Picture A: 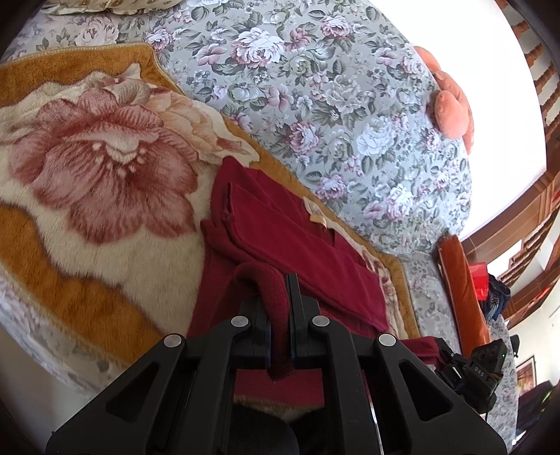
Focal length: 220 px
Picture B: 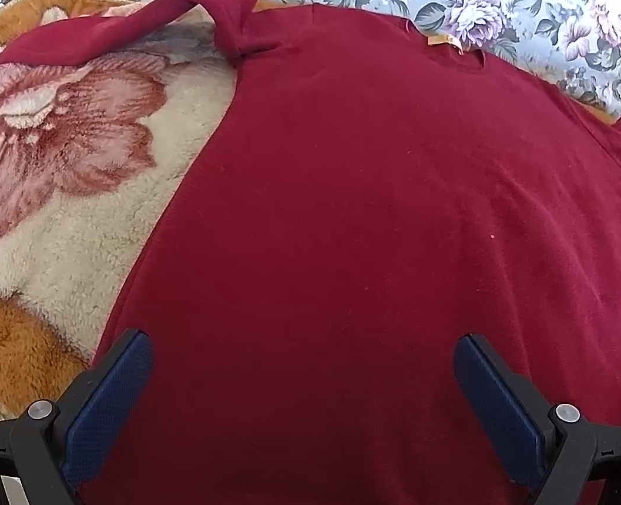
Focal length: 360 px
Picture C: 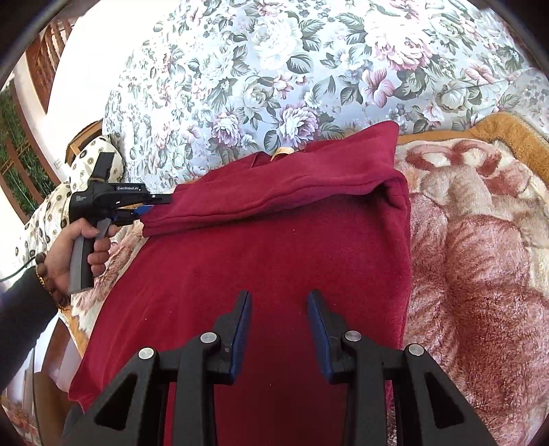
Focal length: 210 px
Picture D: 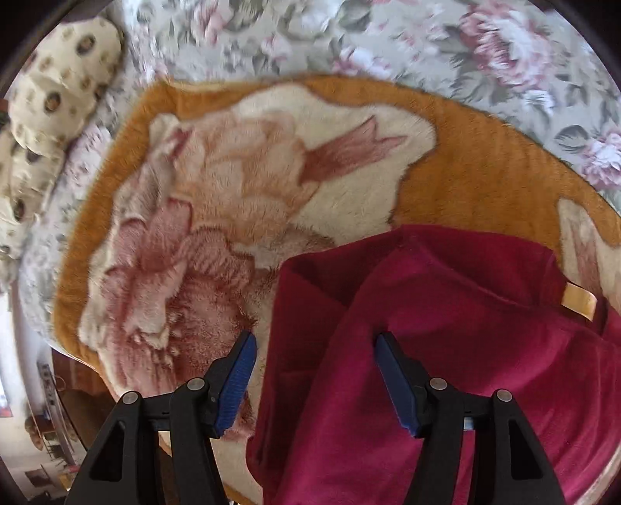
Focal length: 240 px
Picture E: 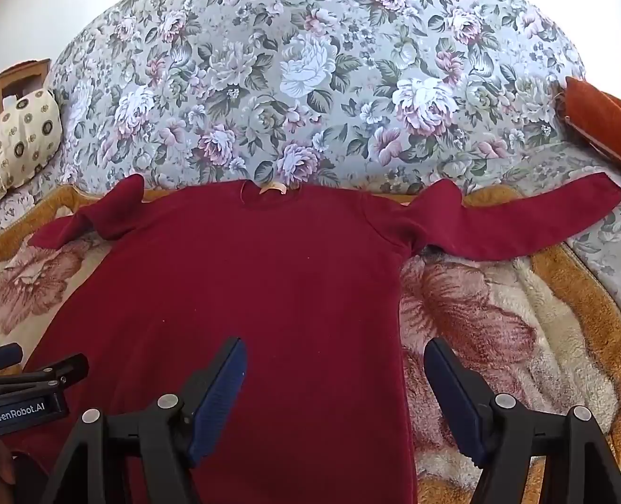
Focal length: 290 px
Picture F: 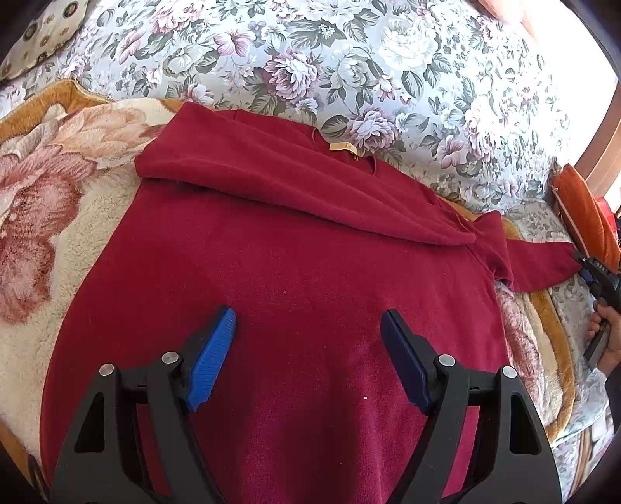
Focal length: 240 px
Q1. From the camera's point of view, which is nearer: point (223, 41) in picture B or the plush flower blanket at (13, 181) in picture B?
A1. The plush flower blanket at (13, 181) in picture B.

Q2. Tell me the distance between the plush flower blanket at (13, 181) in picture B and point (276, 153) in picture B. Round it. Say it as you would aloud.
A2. Sixteen centimetres.

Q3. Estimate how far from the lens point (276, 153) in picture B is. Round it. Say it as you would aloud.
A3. Nineteen centimetres.

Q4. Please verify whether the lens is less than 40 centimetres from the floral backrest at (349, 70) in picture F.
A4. Yes.

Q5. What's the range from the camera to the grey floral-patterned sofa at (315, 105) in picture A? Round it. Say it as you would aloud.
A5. Forty-five centimetres.

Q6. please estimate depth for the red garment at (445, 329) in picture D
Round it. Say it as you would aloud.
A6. Twelve centimetres.

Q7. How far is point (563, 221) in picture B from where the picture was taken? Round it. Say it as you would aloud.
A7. Nineteen centimetres.

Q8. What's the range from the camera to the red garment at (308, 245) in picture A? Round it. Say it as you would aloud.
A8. Thirty-one centimetres.

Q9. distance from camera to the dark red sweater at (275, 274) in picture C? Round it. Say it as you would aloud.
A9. Fourteen centimetres.

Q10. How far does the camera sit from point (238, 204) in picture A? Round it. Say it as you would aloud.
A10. Twenty-four centimetres.

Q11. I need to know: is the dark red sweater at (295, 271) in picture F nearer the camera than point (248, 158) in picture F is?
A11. Yes.

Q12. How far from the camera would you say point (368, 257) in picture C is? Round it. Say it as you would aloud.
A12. Twelve centimetres.

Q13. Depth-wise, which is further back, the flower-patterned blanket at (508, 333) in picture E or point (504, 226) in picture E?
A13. Point (504, 226) in picture E.

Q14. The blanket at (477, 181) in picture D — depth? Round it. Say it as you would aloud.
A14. Fifteen centimetres.

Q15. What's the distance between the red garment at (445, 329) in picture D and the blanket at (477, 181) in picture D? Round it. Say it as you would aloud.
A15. Twelve centimetres.

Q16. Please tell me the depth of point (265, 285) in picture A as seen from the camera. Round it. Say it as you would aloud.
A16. Ten centimetres.

